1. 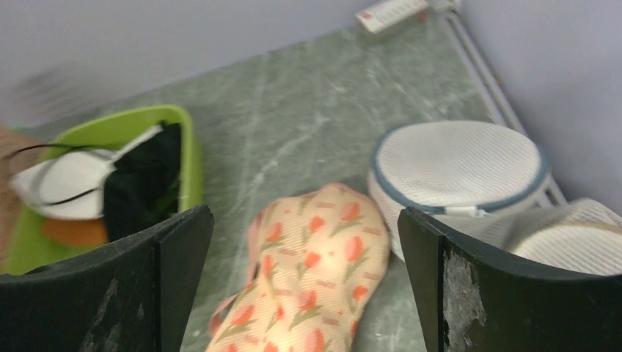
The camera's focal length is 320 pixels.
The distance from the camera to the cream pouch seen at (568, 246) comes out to 27.6 centimetres.
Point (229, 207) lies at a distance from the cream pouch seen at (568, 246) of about 42.1 centimetres.
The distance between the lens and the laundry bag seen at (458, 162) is 30.5 centimetres.
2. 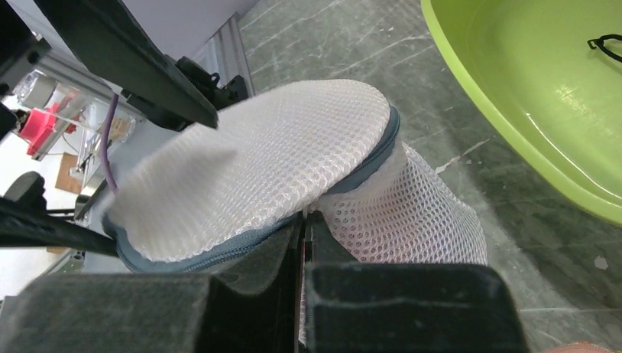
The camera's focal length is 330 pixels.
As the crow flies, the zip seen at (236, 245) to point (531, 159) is 16.2 centimetres.
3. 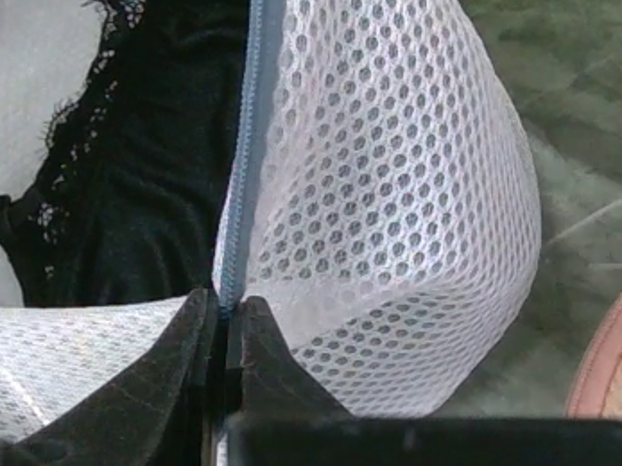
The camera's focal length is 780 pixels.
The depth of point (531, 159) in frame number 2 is 17.7 centimetres.
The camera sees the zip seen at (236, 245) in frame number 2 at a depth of 11.7 centimetres.
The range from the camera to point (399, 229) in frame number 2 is 15.7 centimetres.
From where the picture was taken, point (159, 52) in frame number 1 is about 59.7 centimetres away.
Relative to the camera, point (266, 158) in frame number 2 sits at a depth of 15.3 centimetres.
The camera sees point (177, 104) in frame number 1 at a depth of 62.2 centimetres.
